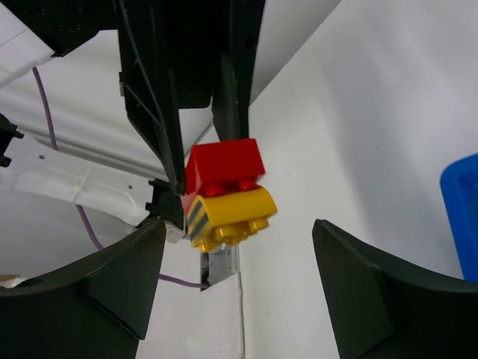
(1) How far to go forward till I'm level with the blue plastic tray at pixel (458,182)? Answer in centimeters. A rough figure will do. Don't use digits.
Solution: three centimetres
(2) How much left-right adjustment before the fingers are lined up with the blue plastic tray at pixel (458,182)? Answer in centimeters. A rough figure will do. Don't use digits.
Solution: right: fourteen centimetres
(3) How far off is the yellow patterned lego at pixel (228,218) from the hand's fingertips? Answer in centimeters. A rough figure will do. Don't use digits.
Solution: two centimetres
(4) Straight-line distance, gripper fingertips to the red lego at pixel (225,167)? Answer in centimeters. A rough figure will do. Don't use digits.
Solution: three centimetres
